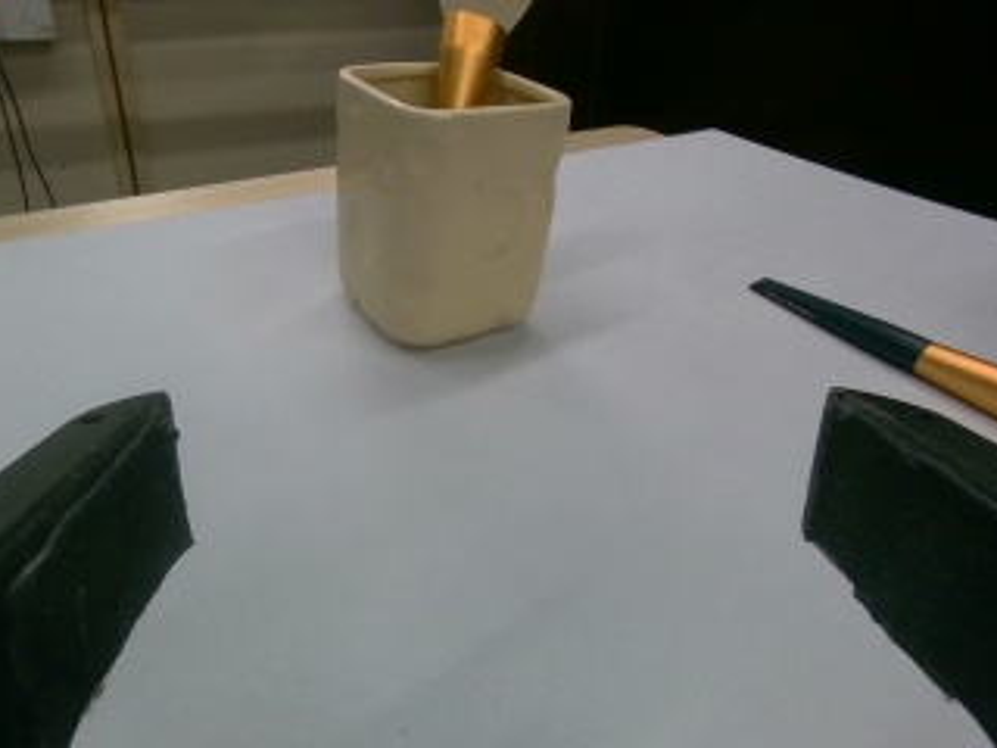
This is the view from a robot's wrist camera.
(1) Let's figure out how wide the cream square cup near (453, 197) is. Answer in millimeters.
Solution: 94 millimeters wide.
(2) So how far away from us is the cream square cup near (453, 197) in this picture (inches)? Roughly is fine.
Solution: Somewhere near 10 inches.
